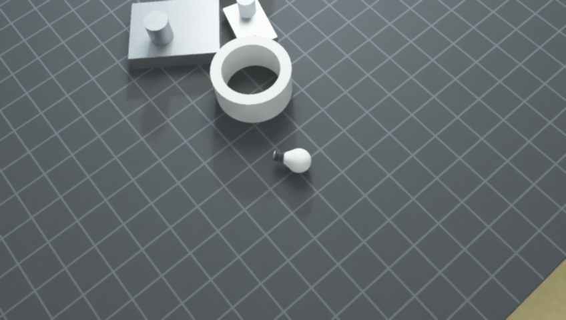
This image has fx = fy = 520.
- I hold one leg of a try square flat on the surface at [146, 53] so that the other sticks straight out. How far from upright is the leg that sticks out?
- 0°
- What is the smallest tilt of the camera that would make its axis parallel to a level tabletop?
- 66°
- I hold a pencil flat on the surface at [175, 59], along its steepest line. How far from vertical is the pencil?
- 0°
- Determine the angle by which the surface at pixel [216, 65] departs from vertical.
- 90°
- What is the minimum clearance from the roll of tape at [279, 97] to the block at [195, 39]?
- 1.2cm
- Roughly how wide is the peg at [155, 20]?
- 3.2cm
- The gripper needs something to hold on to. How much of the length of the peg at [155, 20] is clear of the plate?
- 3.5cm
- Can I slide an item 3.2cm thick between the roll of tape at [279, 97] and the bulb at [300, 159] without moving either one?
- yes
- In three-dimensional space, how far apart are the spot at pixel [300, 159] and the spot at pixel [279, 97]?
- 8.5cm
